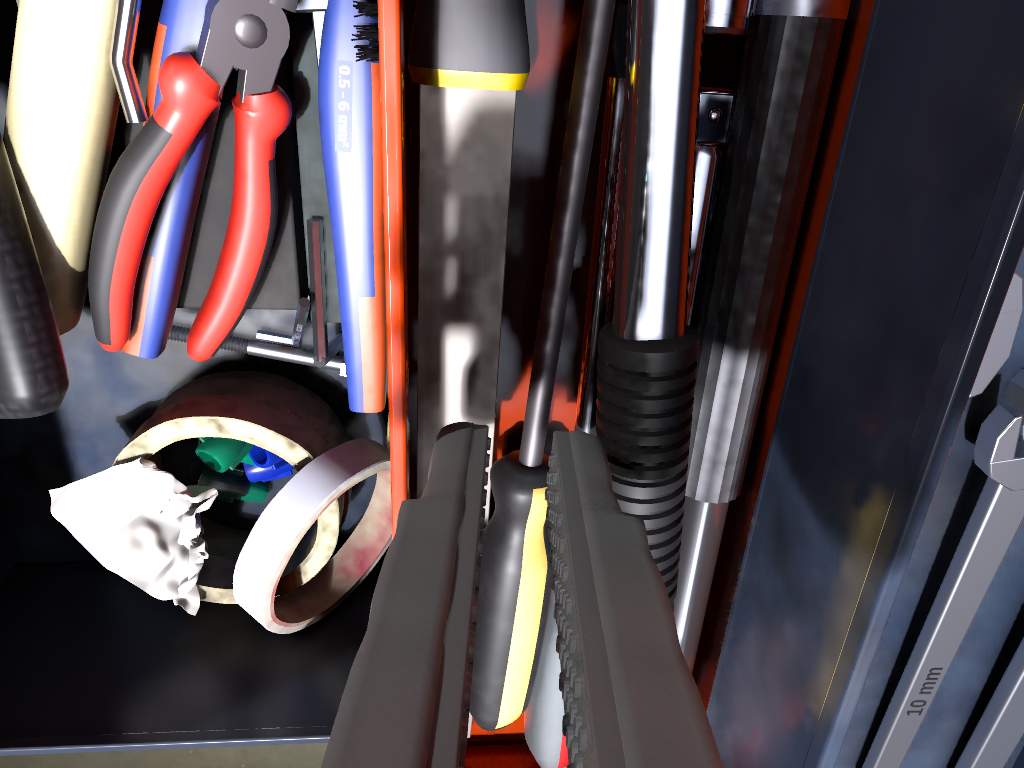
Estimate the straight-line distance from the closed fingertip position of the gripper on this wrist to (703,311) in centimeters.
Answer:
5.9

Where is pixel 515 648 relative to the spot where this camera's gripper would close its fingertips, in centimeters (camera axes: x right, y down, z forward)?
(0.0, 5.6, 3.5)

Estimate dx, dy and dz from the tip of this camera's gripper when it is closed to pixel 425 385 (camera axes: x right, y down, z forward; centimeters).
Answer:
(-2.3, -1.7, 1.5)

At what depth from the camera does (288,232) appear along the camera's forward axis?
253 mm

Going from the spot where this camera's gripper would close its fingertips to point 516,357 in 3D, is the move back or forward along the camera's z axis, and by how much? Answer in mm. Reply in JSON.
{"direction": "forward", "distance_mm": 24}

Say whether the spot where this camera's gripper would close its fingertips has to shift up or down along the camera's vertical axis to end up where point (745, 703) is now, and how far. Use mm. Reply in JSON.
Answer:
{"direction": "down", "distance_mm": 56}

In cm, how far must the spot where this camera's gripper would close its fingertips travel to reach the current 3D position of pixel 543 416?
1.7

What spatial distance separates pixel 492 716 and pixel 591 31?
0.595ft

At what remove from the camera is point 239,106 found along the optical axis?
0.702 ft

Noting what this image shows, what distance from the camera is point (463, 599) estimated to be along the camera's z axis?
0.339 ft

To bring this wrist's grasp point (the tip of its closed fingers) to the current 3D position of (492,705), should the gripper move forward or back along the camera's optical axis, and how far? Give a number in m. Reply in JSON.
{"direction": "forward", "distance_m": 0.044}

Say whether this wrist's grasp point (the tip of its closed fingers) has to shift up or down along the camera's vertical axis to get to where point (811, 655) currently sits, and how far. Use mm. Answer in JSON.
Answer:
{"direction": "down", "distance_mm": 34}

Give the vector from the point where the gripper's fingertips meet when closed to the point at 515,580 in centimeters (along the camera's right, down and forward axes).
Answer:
(-0.1, 3.4, 2.4)

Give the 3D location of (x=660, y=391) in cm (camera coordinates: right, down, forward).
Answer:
(3.3, 0.2, 16.1)

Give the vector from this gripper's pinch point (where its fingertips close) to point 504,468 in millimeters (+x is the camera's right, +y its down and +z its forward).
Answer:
(-3, 4, 19)

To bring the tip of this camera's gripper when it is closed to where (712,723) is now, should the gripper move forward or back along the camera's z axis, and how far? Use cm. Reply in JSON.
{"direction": "forward", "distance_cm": 2.0}

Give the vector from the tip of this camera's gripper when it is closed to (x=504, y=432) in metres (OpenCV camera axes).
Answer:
(-0.003, -0.004, 0.034)

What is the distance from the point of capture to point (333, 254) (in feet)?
0.846
